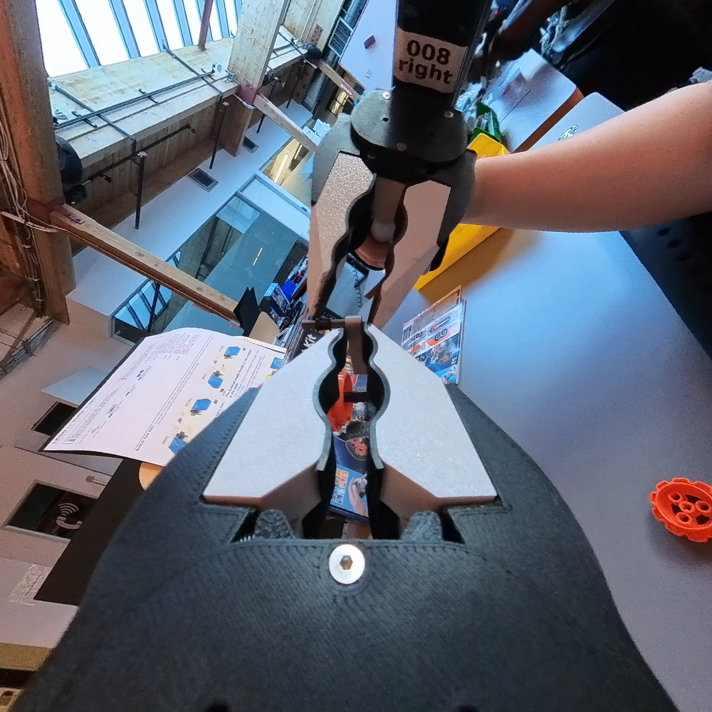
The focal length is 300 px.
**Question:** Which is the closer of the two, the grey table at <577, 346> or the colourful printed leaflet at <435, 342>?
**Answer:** the grey table

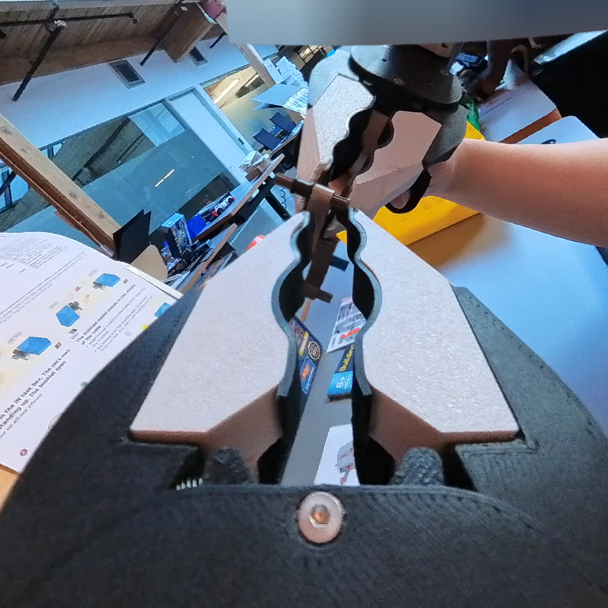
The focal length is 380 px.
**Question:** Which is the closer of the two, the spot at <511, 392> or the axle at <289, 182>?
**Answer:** the spot at <511, 392>

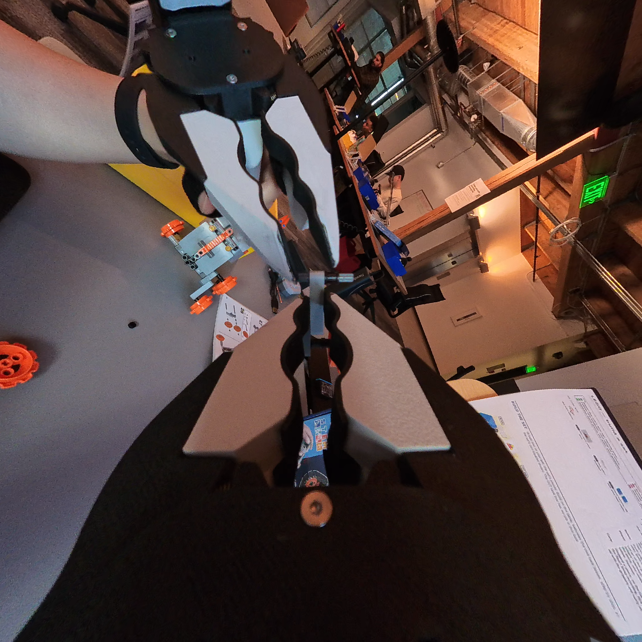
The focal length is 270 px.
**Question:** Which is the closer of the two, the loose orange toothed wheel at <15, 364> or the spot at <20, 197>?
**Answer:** the loose orange toothed wheel at <15, 364>

